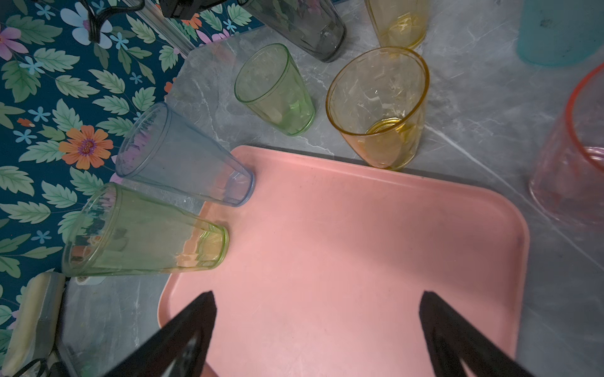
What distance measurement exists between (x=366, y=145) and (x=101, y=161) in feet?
2.404

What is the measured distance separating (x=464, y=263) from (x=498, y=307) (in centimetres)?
3.3

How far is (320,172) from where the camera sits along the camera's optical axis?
10.86 inches

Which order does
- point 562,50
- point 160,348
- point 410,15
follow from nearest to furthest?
point 160,348 < point 562,50 < point 410,15

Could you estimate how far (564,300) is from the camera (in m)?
0.149

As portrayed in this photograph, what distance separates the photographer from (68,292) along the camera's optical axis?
0.466m

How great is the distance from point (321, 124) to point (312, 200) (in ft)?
0.359

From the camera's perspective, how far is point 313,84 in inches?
13.61

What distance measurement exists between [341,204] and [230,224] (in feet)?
0.573

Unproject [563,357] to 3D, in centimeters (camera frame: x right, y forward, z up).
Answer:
(16.5, 14.0, -11.0)

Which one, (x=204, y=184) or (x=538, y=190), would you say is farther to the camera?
(x=204, y=184)

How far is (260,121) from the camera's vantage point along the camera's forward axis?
0.376 metres

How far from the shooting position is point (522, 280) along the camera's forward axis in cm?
15.3

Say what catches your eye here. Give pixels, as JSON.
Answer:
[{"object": "pink glass", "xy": [575, 156]}]

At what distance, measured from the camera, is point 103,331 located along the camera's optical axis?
0.367 metres

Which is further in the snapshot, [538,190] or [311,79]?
[311,79]

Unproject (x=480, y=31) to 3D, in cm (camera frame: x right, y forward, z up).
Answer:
(19.3, 24.7, 16.5)

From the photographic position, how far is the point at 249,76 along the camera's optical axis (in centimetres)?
28.4
